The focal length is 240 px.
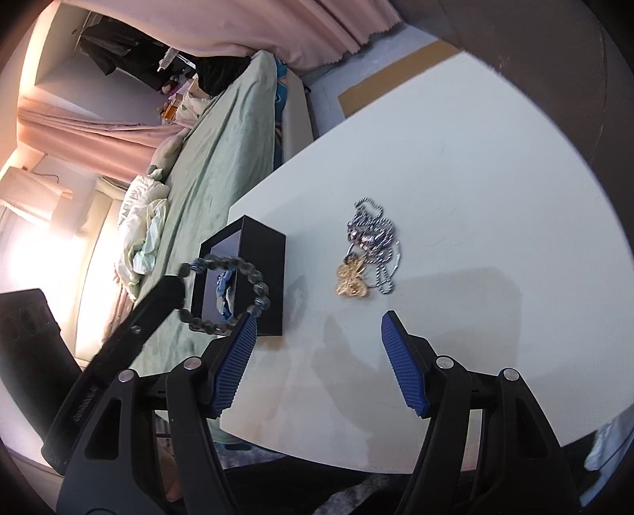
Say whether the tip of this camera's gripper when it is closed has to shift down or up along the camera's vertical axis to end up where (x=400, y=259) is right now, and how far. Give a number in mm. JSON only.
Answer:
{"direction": "up", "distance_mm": 32}

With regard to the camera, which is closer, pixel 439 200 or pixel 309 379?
pixel 439 200

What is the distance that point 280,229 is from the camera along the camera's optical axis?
29.8 centimetres

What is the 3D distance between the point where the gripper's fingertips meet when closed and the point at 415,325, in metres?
0.075

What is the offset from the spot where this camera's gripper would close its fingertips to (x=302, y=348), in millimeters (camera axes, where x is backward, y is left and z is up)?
(-88, 15, -52)

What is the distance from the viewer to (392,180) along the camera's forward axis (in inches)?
8.17

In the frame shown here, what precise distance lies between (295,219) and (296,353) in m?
0.151

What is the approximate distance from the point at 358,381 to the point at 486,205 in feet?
0.537

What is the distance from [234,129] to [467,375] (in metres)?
0.778

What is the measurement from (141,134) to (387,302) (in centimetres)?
218.7

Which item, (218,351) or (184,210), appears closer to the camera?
(218,351)

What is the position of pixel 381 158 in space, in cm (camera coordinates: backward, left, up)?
(-22.4, -6.4, 9.5)

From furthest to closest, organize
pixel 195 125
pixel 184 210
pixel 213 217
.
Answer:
1. pixel 195 125
2. pixel 184 210
3. pixel 213 217

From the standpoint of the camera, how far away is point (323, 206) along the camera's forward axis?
0.260m

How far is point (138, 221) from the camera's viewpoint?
947mm

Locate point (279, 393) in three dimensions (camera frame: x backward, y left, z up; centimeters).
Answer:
(-21.6, 3.8, -14.1)

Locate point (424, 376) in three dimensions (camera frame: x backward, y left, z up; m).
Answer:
(-0.071, -0.037, -0.042)

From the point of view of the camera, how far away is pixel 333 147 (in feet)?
0.918

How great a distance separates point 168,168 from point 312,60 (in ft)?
4.170

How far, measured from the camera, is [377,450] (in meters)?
0.134

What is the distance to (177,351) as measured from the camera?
0.421 metres

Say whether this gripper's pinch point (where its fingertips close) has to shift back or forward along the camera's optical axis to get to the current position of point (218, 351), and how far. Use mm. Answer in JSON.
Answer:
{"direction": "back", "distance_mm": 43}

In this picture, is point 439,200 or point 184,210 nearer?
point 439,200

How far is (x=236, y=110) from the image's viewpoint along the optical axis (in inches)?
29.20

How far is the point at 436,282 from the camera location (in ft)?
0.513

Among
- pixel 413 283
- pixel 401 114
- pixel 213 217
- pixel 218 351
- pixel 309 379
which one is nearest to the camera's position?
pixel 218 351

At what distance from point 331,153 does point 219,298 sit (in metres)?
0.227
